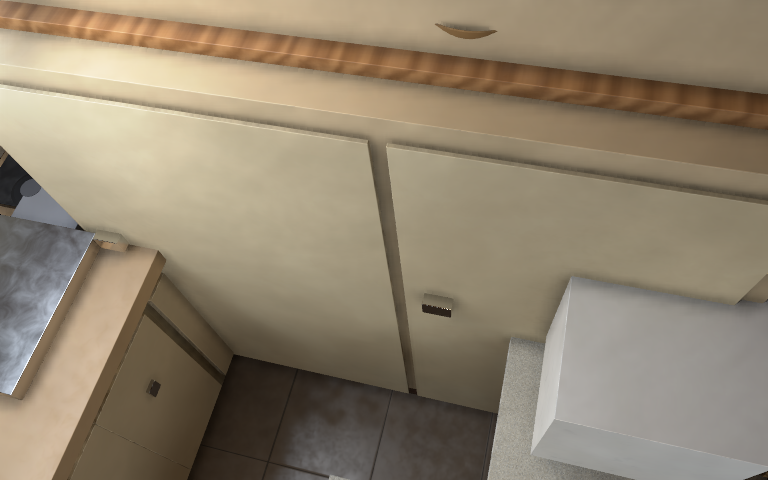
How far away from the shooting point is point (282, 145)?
3.573 feet

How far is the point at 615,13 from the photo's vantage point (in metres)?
0.855

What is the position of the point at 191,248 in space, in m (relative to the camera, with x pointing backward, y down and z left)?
(-1.607, 0.022, 0.488)

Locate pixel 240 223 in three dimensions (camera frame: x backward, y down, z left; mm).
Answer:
(-1406, -37, 318)

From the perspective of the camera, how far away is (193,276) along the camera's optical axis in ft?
5.870

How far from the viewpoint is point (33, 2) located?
1.131 metres

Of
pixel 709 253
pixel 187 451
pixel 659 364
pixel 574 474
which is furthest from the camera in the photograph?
pixel 187 451

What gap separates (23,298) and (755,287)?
163.4 centimetres

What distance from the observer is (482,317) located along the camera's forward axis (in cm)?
153.5

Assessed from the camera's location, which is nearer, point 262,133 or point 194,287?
point 262,133

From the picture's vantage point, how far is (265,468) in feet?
7.530

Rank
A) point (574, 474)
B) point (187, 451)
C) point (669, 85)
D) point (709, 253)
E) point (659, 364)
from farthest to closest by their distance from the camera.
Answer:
1. point (187, 451)
2. point (574, 474)
3. point (659, 364)
4. point (709, 253)
5. point (669, 85)

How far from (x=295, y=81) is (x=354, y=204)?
0.890ft

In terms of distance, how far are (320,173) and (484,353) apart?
85.0 cm

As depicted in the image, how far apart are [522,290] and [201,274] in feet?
2.950

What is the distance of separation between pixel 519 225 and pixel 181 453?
1.570 m

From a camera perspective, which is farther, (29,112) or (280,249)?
(280,249)

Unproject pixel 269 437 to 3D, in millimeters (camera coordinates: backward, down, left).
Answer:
(-2348, 732, 424)

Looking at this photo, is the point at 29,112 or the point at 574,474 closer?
the point at 29,112

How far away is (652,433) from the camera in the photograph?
1.090 metres

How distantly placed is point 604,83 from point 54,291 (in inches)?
53.96

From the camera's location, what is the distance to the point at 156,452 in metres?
1.974

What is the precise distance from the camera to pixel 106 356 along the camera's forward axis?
1.541 metres
